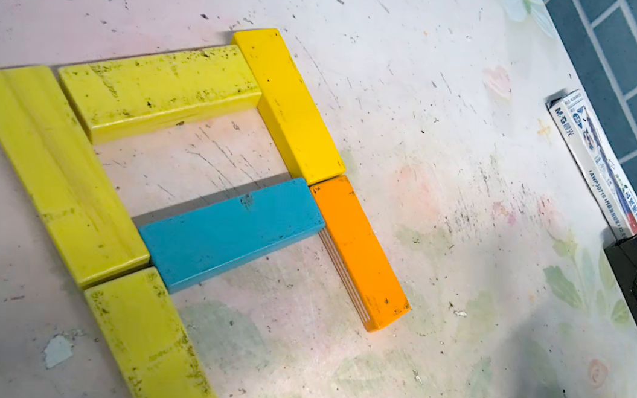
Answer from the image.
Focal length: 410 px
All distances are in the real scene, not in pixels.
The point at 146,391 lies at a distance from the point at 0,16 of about 17.3 cm.
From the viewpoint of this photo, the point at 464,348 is 25.7 cm away.
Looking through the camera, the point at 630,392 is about 31.4 cm away.
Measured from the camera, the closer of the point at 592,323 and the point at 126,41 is the point at 126,41.
